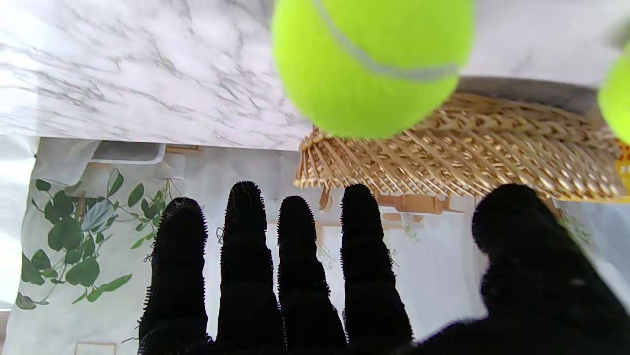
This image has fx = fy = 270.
Operator: Estimate the camera's range to the ball at [369, 59]. Report lengths in cm. Digits only.
Robot: 7.0
Operator: Is it the case that pixel [72, 150] is closer to the camera than pixel [335, 29]? Reply YES or NO.
Robot: NO.
Operator: how far is the ball at [369, 59] from pixel [67, 289] in real life
Report lengths in cm. Digits only.
Robot: 82.5
Operator: Could you estimate how far pixel [67, 289] is from the camera in cm? Digits only.
Robot: 60.2
Operator: In this picture, how far from the camera is pixel [287, 214] in cm? Digits only.
Robot: 12.2
